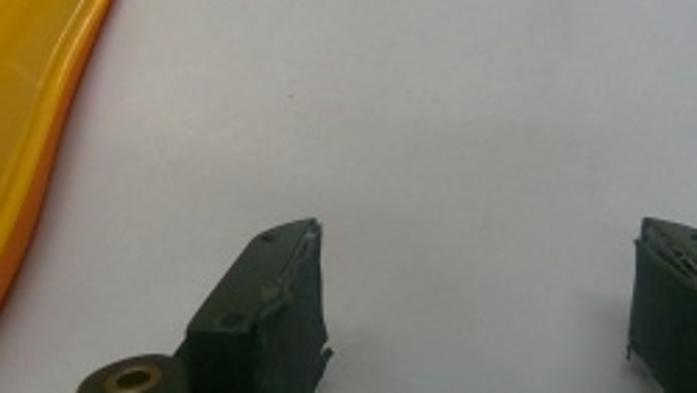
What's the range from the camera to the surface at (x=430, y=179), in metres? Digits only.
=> 0.136
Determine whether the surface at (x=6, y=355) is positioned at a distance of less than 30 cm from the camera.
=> Yes.
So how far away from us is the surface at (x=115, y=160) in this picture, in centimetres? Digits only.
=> 15.8
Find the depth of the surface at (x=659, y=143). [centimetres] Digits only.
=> 13.0
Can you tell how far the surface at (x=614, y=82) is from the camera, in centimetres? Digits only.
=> 14.3
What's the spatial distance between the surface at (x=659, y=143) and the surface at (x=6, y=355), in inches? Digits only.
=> 5.7
